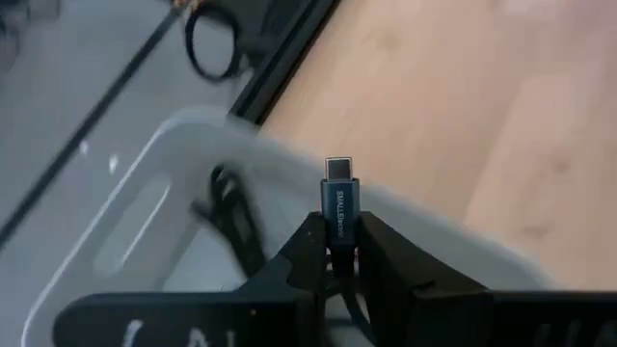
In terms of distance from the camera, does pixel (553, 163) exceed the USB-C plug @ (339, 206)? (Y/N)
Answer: Y.
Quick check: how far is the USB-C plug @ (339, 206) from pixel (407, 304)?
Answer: 3.5cm.
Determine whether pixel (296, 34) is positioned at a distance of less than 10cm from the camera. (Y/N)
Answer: N.
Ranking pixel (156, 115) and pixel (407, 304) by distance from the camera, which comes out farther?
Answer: Pixel (156, 115).
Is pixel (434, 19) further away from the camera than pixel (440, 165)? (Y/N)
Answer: Y.
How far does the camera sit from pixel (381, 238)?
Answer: 8.2cm.
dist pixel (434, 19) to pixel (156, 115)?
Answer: 110.0cm.
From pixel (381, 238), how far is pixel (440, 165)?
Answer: 14.4cm.
